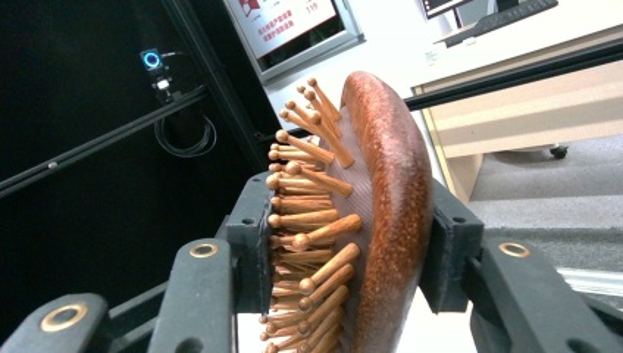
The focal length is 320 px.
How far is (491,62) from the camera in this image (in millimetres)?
1031

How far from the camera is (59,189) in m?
1.075

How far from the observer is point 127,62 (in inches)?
49.27

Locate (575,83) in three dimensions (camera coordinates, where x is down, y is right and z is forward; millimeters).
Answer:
(-293, 835, 1001)

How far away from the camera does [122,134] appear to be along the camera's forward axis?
1178 millimetres

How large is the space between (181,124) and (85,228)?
555 millimetres

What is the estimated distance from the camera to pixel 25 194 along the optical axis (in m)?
1.006

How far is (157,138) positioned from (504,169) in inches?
66.72

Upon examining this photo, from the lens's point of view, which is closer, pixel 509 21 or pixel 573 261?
pixel 573 261

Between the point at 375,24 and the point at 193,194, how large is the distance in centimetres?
104.9

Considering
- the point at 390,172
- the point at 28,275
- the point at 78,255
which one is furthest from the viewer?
the point at 78,255

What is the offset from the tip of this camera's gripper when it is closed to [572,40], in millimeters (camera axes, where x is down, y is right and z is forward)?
(-394, 740, 795)

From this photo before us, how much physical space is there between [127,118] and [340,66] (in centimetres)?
89.1

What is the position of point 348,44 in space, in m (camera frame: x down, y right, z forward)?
(-0.533, 0.156, 1.296)

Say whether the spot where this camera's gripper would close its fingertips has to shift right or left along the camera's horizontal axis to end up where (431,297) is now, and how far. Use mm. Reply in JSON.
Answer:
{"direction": "right", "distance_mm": 23}

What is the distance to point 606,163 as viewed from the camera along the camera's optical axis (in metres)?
1.383

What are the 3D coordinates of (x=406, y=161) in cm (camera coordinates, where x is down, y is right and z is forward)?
(-0.3, 2.1, 7.0)

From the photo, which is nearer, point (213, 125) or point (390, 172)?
point (390, 172)

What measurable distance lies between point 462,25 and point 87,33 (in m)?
1.766

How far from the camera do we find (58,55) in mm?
1097

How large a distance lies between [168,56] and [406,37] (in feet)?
3.254

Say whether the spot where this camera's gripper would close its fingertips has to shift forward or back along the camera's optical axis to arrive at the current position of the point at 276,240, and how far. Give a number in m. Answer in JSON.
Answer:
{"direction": "back", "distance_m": 0.025}

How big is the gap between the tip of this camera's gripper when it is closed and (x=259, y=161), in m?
1.428

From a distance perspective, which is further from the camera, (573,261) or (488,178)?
(488,178)

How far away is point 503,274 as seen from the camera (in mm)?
64

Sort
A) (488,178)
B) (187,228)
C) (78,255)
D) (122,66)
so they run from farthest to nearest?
(488,178) → (187,228) → (122,66) → (78,255)

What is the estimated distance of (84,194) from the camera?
1134 millimetres
